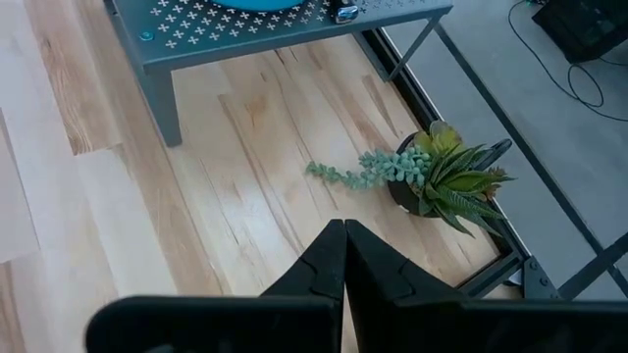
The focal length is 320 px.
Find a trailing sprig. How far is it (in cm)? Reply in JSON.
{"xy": [389, 167], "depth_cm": 32.6}
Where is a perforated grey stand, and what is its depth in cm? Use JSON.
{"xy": [178, 33], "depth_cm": 23.5}
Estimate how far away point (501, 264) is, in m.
0.391
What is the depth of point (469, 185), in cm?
29.3
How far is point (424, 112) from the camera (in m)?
0.444
